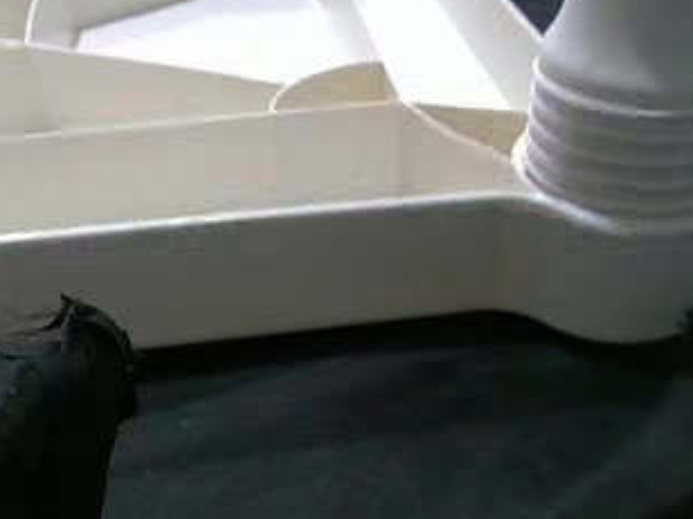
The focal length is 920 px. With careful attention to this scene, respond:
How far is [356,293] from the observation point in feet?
0.680

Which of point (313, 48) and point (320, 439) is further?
point (313, 48)

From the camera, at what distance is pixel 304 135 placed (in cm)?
22.7

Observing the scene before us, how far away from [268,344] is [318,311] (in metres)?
0.016

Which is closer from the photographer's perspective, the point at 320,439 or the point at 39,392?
the point at 39,392

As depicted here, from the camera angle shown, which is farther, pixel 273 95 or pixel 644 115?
pixel 273 95

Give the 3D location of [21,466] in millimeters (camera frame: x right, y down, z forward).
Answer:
(-26, 17, 73)

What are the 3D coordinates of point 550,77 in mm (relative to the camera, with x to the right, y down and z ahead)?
(43, -38, 191)

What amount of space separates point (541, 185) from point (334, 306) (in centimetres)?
5.4

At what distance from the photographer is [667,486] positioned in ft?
0.606

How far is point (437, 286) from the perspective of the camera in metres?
0.208

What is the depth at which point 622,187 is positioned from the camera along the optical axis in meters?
0.188

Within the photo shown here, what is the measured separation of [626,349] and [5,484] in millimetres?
167

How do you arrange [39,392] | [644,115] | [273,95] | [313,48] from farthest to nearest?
[313,48], [273,95], [644,115], [39,392]

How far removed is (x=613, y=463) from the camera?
0.189 m

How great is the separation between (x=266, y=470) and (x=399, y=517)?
0.030 metres

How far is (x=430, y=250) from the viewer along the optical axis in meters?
0.203

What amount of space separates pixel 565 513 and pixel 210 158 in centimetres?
11.6

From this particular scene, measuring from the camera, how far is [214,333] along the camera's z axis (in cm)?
20.8

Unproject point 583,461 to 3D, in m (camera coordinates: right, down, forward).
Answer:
(0.050, 0.043, 0.190)

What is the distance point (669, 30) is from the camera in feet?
0.569

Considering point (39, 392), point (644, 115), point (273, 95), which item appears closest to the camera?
point (39, 392)
